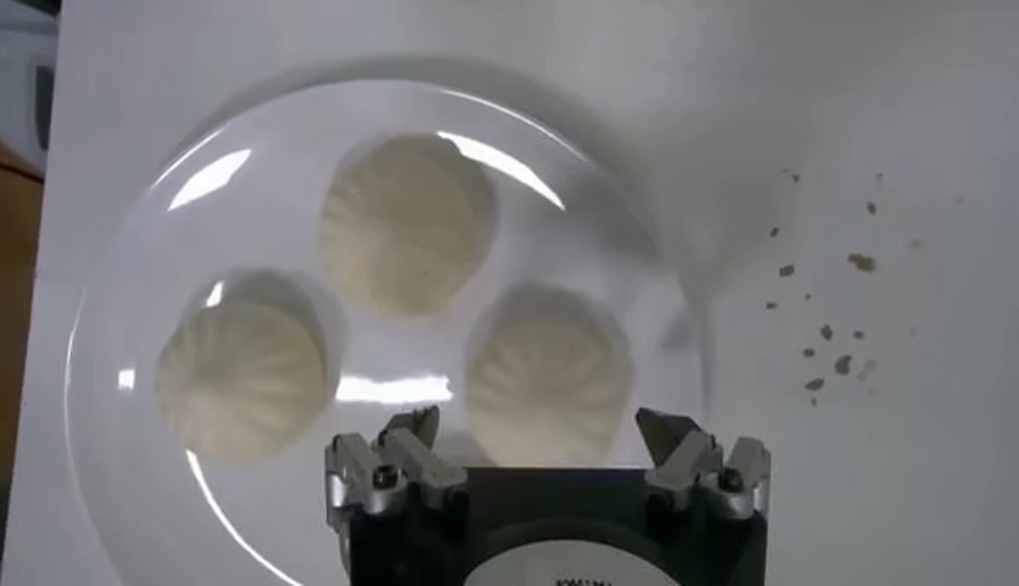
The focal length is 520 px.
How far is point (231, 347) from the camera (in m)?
0.239
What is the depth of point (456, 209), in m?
0.258
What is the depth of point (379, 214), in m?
0.252
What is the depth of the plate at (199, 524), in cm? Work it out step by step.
Physical span ~ 30.1 cm
Opposite edges: (67, 434), (636, 213)
Apparent span = sqrt((636 - 67)**2 + (434 - 213)**2) = 610 px
Distance = focal length * physical span / apparent span = 520 * 30.1 / 610 = 25.7 cm
